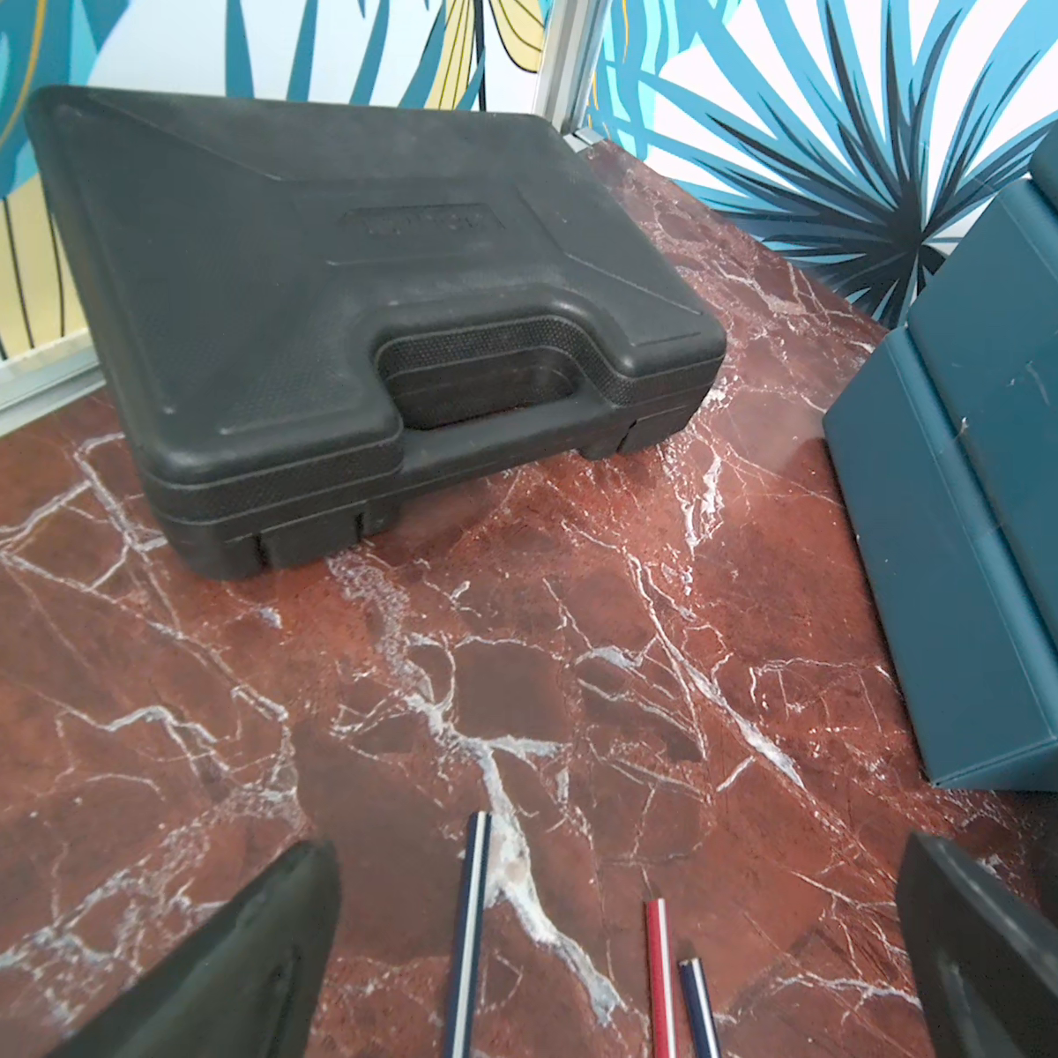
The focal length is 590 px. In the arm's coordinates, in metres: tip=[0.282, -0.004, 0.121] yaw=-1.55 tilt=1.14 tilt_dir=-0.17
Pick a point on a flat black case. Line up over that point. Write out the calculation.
Flat black case: pixel (323, 321)
Going straight down, the gripper lands at: (482, 925)
Offset right in the image ≈ -0.086 m
Offset up in the image ≈ 0.156 m
Image right, in the arm's axes = (cos(yaw), sin(yaw)) = (cos(-1.55), sin(-1.55)) = (0.021, -1.000)
Image up, in the arm's axes = (-sin(yaw), cos(yaw)) = (1.000, 0.021)
Move = offset right * image right + offset up * image up = -0.086 * (0.021, -1.000) + 0.156 * (1.000, 0.021) = (0.154, 0.089) m
Target = tip + move = (0.282, -0.004) + (0.154, 0.089) = (0.436, 0.085) m
Length of the move = sqrt(0.154^2 + 0.089^2) = 0.178 m
Already lined up (within 0.02 m)? 0.178 >= 0.02, so no
